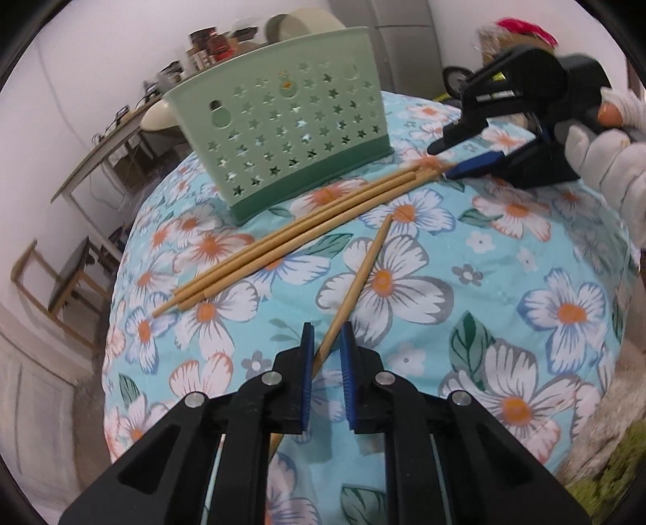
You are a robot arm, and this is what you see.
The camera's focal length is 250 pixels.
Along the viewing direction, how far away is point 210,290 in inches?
6.5
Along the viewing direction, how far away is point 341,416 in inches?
3.9
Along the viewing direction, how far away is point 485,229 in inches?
5.4
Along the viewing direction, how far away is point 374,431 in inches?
2.6
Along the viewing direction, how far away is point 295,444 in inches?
3.7
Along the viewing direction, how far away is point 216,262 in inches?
7.4
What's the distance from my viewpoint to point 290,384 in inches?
3.2
